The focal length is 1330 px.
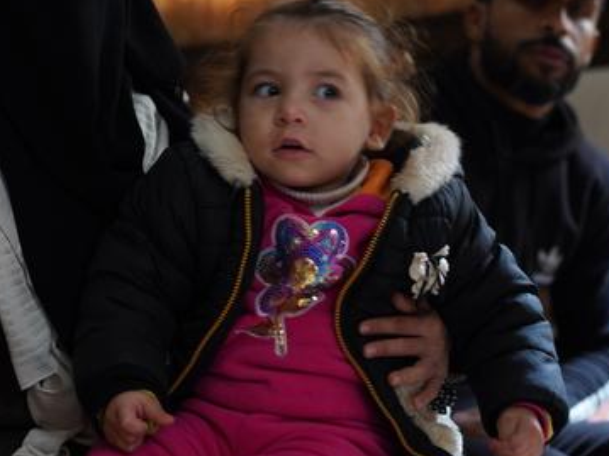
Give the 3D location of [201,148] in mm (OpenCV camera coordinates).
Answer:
(-117, -91, 1520)

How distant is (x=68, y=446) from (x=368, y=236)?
0.41 meters

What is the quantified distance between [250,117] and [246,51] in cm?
11

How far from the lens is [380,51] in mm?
1596

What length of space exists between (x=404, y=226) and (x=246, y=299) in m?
0.20

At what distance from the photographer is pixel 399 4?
3.22 meters

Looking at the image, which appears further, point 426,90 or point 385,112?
point 426,90

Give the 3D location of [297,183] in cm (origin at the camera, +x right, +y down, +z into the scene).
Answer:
(-1, -5, 152)

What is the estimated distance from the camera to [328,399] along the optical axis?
142cm

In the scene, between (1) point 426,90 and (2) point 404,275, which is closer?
(2) point 404,275

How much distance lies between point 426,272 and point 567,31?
3.35 ft

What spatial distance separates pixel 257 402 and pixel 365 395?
12 cm

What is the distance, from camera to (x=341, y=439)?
1.39 metres

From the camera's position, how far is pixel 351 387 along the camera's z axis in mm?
1436

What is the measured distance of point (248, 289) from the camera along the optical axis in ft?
4.81

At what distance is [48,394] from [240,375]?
0.21 meters

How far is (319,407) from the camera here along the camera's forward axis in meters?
1.42

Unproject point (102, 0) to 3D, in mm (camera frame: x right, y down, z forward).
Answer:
(-230, -260, 1533)

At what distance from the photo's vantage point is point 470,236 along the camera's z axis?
5.13 ft

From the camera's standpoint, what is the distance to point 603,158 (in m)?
2.43
